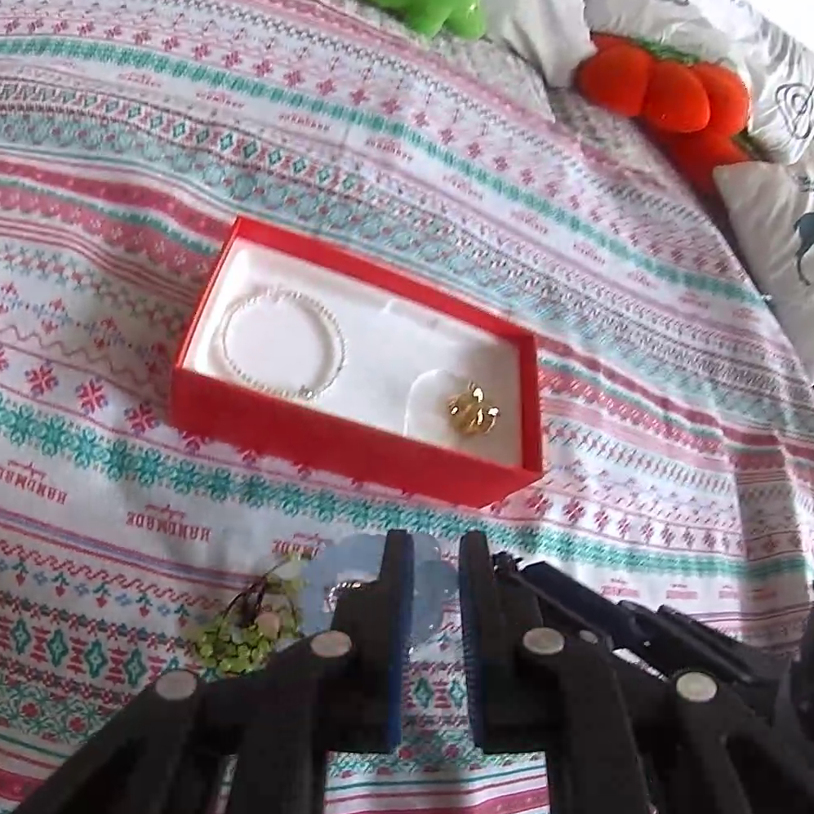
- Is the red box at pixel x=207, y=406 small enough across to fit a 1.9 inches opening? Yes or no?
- No
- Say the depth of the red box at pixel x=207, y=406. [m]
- 0.200 metres from the camera.
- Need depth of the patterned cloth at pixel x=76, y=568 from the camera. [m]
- About 0.164 metres from the camera.
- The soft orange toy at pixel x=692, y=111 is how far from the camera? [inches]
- The soft orange toy at pixel x=692, y=111 sits about 24.4 inches away.
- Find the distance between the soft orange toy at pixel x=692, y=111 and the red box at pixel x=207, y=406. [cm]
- Roughly 82.8 centimetres in a straight line.
